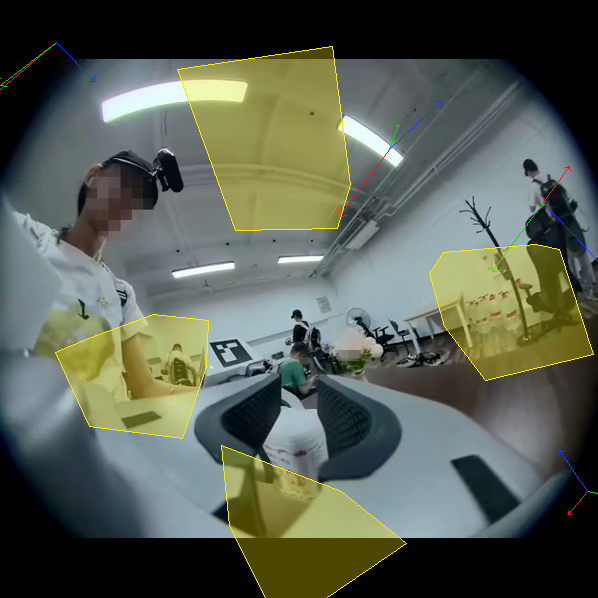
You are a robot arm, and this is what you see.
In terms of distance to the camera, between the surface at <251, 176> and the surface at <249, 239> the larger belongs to the surface at <249, 239>.
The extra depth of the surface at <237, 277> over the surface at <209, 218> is 1.62 m.
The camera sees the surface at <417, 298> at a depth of 2.43 m.
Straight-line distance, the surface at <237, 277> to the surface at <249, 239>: 1.25 m.
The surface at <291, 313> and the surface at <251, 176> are 3.23 m apart.
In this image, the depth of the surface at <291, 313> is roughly 3.98 m.
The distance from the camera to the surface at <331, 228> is 3.15 m.
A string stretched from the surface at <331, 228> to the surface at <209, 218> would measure 2.61 m.
